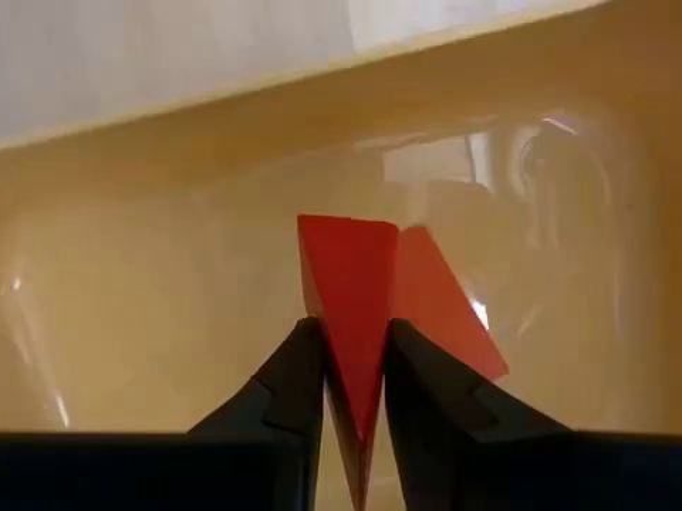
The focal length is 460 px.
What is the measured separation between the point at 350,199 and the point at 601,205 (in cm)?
8.8

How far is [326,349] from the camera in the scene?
0.291 feet

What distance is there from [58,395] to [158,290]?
0.220 feet

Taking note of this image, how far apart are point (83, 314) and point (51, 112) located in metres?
0.078

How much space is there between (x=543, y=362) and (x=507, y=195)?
0.067m

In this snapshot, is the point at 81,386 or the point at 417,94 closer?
the point at 417,94

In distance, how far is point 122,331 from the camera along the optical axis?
7.07 inches

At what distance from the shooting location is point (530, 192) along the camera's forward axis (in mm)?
166

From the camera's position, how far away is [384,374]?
3.67 inches

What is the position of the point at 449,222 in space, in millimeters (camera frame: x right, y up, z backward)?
(39, 12, -169)

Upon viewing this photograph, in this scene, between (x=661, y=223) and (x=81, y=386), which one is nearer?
(x=661, y=223)

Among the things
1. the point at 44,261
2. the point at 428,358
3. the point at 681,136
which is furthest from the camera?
the point at 44,261

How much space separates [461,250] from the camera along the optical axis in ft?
0.562

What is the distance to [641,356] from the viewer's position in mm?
178

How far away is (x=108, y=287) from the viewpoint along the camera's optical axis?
0.175 metres

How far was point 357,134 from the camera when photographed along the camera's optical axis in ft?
0.526

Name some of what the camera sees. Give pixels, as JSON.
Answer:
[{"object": "red block", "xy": [347, 284]}]

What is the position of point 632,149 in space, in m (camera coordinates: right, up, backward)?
(0.098, 0.035, -0.161)
